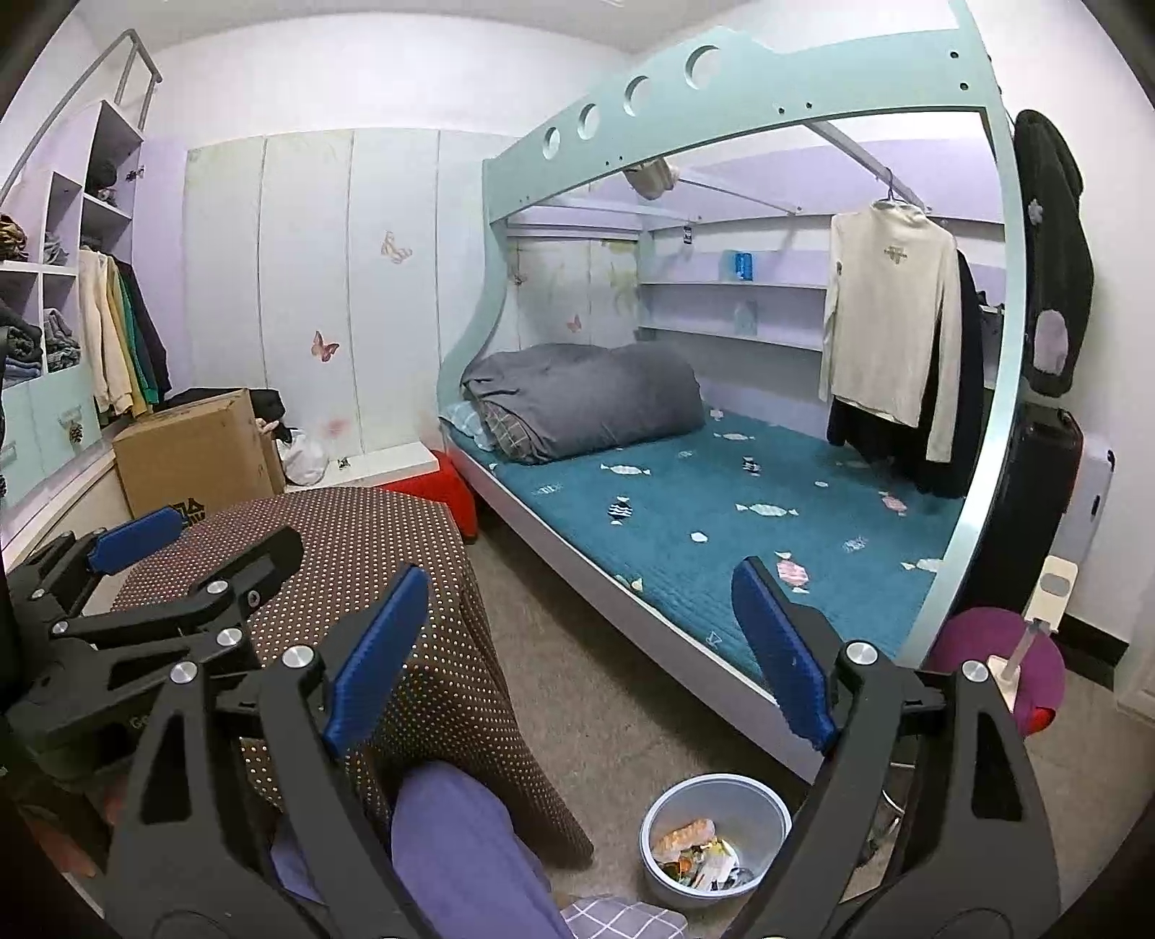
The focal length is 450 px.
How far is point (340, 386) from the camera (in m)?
1.684
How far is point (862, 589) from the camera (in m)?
0.762
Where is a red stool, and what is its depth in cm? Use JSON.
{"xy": [447, 487], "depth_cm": 170.3}
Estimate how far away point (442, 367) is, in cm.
191.1
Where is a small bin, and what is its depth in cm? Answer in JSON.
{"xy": [683, 803], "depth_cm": 58.9}
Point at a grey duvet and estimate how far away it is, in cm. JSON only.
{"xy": [567, 399], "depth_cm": 157.2}
